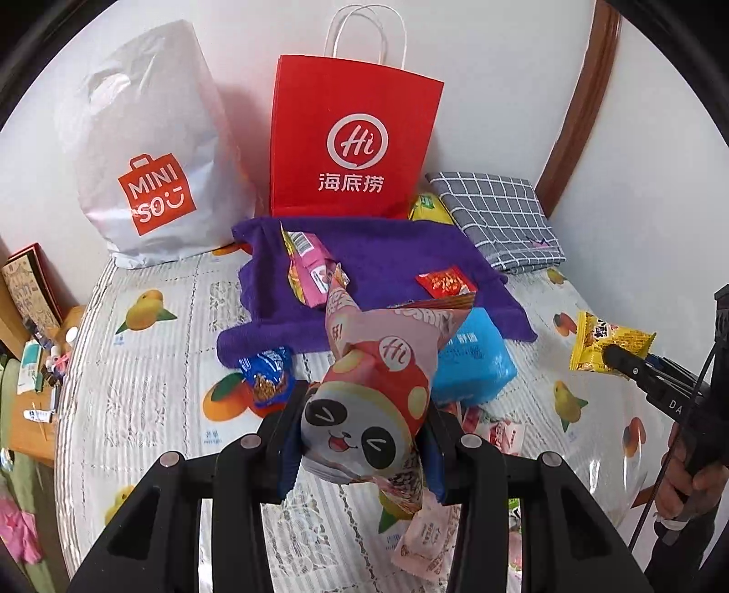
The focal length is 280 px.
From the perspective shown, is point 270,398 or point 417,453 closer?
point 417,453

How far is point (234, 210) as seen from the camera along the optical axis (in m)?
0.335

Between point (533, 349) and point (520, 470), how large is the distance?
336 millimetres

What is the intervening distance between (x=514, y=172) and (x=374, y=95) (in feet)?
1.523

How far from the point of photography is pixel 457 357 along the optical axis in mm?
230

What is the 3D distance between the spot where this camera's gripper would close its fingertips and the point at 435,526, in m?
0.140

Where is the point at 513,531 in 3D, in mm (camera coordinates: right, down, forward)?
(125, 174, 151)

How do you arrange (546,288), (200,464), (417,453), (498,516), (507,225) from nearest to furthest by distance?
1. (498,516)
2. (200,464)
3. (417,453)
4. (546,288)
5. (507,225)

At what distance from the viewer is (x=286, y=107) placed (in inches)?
10.30

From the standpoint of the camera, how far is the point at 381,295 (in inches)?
13.70

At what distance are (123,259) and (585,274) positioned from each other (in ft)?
3.224

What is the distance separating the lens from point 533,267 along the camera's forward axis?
0.474 m

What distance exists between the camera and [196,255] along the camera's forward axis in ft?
1.157

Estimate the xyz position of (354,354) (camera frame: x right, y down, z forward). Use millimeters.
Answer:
(-2, 11, 85)

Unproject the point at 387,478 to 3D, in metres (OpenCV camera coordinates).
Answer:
(0.010, 0.055, 0.084)

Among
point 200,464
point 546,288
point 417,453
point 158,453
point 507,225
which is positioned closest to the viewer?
point 200,464

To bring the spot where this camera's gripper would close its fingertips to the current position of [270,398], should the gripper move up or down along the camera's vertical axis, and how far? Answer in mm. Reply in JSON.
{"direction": "down", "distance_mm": 35}

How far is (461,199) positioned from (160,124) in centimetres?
50.0

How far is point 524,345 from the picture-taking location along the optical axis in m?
0.339

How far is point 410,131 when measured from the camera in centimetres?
33.0

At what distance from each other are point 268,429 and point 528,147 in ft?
2.487

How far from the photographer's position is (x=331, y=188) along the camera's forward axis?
37.2cm

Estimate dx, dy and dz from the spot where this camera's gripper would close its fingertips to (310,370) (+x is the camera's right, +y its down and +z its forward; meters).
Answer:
(-0.047, 0.017, 0.135)

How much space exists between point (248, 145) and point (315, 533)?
50.3 cm

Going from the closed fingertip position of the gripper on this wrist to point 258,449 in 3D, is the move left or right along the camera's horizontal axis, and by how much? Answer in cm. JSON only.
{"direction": "left", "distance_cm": 2.9}

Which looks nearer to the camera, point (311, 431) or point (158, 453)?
point (311, 431)

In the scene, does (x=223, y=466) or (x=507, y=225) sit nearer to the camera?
(x=223, y=466)
